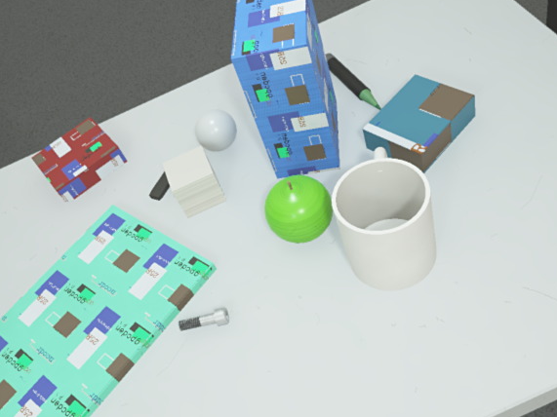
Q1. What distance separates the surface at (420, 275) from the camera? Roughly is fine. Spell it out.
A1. fifty-five centimetres

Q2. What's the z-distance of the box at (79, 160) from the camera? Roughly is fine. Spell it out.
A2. seventy-two centimetres

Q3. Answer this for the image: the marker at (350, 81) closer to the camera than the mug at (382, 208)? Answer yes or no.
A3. no

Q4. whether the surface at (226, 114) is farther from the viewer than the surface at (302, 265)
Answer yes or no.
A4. yes

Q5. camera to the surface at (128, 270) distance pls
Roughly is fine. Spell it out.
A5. sixty-three centimetres

